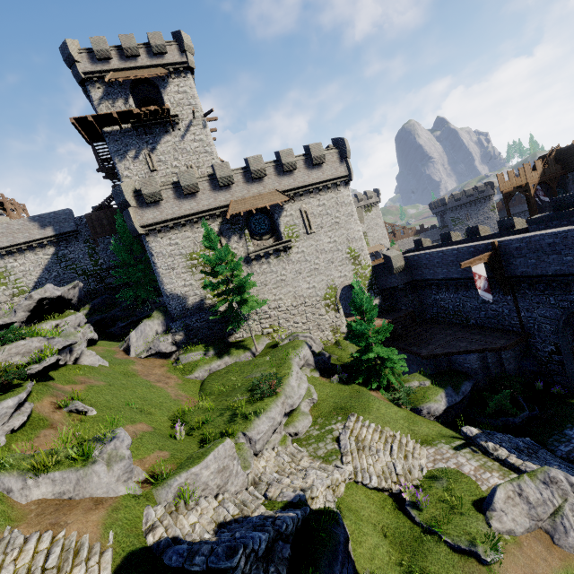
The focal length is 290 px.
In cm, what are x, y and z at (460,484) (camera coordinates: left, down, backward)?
(-732, 834, -1211)

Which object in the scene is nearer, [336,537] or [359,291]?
[336,537]

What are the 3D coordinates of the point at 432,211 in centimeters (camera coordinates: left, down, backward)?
(-3917, -2037, -7712)

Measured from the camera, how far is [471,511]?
1079cm

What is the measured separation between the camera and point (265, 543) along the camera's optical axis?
684cm

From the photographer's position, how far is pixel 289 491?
10.1 metres

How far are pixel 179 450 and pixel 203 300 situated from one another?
47.0 feet

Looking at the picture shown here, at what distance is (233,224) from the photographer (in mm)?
25391

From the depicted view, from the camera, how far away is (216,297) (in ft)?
75.7

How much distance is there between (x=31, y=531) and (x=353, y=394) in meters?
15.5

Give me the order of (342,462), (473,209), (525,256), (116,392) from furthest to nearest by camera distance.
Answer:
(473,209), (525,256), (116,392), (342,462)

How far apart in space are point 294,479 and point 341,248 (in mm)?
21017

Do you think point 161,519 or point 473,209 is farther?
point 473,209

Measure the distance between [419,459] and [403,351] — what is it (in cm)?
1162

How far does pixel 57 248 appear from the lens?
32844 mm

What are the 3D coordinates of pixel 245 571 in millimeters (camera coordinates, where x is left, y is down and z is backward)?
(884, 6038, -6086)

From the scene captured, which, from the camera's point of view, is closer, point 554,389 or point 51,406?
point 51,406

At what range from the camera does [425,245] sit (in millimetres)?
32375

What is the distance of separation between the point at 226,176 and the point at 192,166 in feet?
24.4

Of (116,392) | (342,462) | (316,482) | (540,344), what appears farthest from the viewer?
(540,344)

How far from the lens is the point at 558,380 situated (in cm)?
1975

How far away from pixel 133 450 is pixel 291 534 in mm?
6734

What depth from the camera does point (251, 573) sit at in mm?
6293
